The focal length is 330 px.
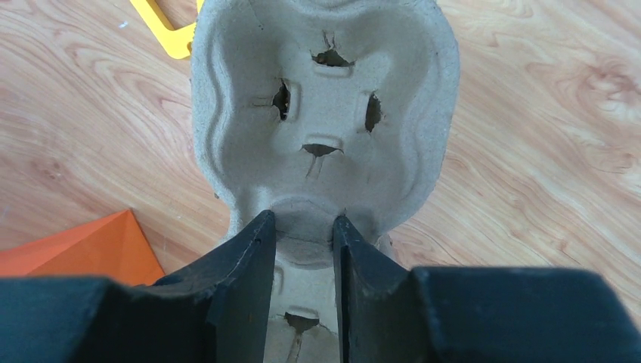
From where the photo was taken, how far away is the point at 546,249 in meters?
0.26

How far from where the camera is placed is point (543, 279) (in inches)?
1.33

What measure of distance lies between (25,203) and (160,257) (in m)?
0.12

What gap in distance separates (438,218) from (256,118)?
175 millimetres

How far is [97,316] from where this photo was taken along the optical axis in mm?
35

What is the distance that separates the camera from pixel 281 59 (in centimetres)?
14.7

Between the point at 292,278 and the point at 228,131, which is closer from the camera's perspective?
the point at 228,131

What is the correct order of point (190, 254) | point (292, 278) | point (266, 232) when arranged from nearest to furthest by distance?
point (266, 232) → point (292, 278) → point (190, 254)

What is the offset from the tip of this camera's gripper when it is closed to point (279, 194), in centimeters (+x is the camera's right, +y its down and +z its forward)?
(-1.1, -1.1, -0.5)

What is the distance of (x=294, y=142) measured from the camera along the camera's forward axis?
0.530ft

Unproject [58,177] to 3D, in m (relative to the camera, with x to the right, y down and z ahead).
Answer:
(-0.215, -0.002, 0.267)

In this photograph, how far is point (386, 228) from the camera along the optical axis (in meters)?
0.14

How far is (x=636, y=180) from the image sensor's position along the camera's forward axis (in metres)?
0.24

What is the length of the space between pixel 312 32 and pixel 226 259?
3.73 inches

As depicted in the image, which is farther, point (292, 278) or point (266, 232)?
point (292, 278)

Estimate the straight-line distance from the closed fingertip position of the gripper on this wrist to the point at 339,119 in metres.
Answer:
0.05

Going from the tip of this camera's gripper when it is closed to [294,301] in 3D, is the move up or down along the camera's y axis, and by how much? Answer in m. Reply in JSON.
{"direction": "down", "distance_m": 0.042}

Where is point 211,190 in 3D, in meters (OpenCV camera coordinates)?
(-0.086, 0.009, 0.263)

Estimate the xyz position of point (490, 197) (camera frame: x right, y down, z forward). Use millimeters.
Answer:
(134, 13, 251)

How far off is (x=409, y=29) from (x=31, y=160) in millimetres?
309

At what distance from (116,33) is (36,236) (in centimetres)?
19.4

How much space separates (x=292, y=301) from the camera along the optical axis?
161mm

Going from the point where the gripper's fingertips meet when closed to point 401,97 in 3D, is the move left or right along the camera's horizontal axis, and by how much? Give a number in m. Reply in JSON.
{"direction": "right", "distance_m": 0.040}

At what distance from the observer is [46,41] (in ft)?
0.78

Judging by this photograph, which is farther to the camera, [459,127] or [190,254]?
[190,254]

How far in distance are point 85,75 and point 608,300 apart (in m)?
0.31

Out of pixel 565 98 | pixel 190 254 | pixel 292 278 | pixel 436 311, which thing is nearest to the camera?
pixel 436 311
